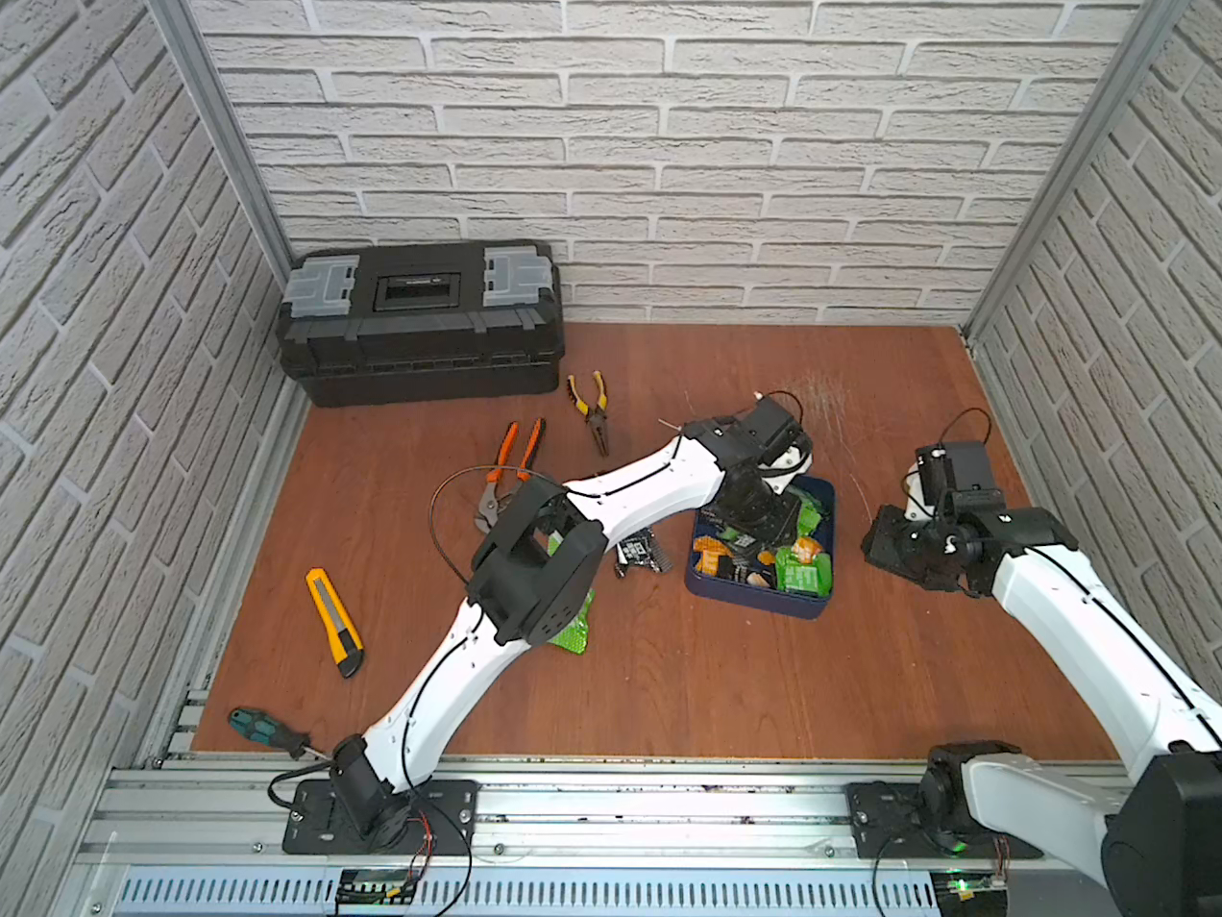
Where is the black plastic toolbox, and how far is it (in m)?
(458, 318), 1.002 m
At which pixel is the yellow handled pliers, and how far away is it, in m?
(584, 407), 1.108 m
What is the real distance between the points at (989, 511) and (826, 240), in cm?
63.2
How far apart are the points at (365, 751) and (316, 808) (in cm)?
17.2
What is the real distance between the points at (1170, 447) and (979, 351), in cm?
46.5
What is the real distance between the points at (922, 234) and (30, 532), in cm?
122.1
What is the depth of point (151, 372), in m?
0.831
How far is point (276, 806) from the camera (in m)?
0.741
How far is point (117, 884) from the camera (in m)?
0.719
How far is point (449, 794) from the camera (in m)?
0.765
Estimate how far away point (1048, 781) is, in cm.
57.1
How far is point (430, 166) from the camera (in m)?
1.033
